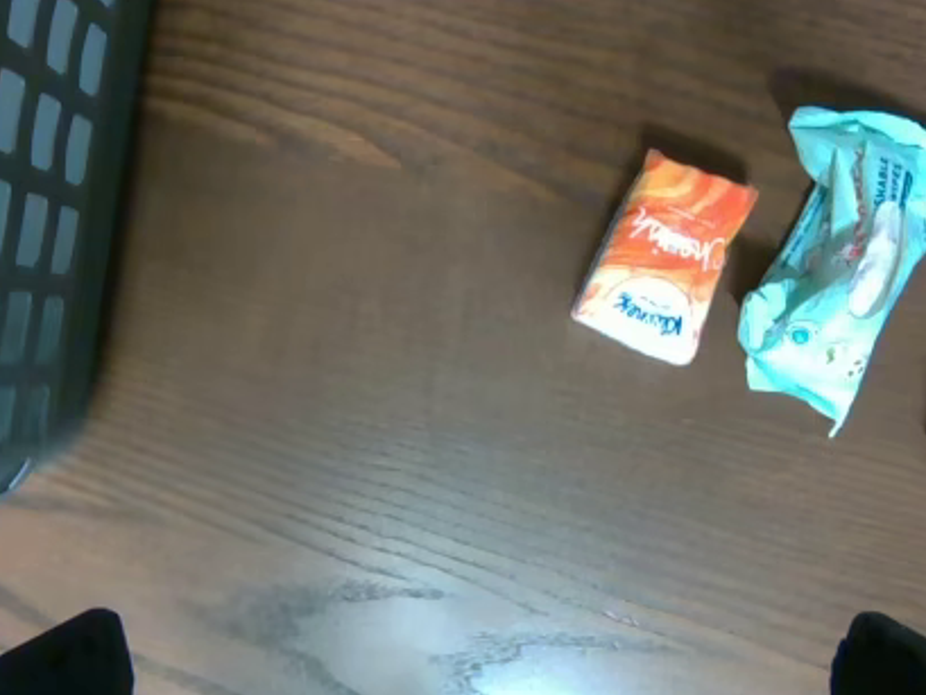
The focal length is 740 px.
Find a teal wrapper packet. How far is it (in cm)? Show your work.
Location: (893, 168)
Endpoints: (753, 387), (900, 119)
Size in pixels = √((900 - 753)² + (387 - 119)²) = 306 px
Actual size ≈ 11.6 cm
Depth = focal length · actual size / size in pixels = 740 · 11.6 / 306 = 28.1 cm
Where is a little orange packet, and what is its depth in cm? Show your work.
Location: (646, 297)
Endpoints: (629, 345), (697, 170)
Size in pixels = √((697 - 629)² + (345 - 170)²) = 188 px
Actual size ≈ 7.2 cm
Depth = focal length · actual size / size in pixels = 740 · 7.2 / 188 = 28.3 cm
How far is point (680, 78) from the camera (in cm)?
31.7
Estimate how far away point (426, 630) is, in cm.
33.1
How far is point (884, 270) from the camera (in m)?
0.27
